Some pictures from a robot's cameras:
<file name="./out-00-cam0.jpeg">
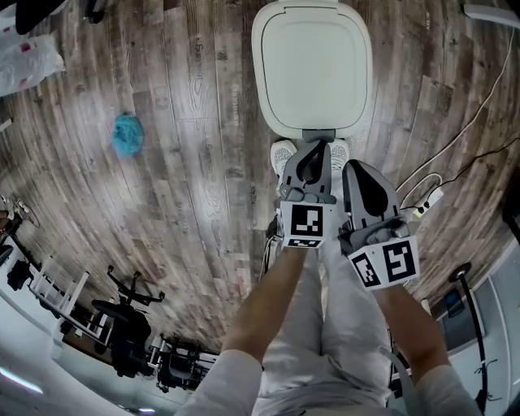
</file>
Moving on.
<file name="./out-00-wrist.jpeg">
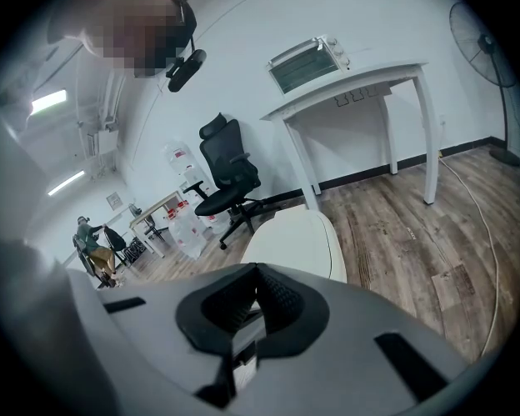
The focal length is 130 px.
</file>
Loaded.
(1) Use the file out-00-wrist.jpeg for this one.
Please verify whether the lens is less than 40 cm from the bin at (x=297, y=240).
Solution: Yep.
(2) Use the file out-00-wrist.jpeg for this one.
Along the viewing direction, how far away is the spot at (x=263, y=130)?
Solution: The spot at (x=263, y=130) sits about 106.5 cm away.
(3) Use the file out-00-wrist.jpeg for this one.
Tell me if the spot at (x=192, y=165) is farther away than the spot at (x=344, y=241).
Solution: Yep.
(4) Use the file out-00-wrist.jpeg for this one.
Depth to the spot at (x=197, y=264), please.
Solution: 112.7 cm from the camera.
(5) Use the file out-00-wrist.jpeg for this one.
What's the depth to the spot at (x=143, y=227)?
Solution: Approximately 266.1 cm.
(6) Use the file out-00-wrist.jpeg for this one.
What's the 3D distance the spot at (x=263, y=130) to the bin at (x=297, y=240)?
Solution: ~112.4 cm
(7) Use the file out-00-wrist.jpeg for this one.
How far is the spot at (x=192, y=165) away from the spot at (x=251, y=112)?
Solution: About 103.4 cm.
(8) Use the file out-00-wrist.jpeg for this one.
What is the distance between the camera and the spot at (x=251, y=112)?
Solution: That's 99.5 cm.
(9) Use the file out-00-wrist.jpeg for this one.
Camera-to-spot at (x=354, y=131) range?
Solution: 79.4 cm, roughly.
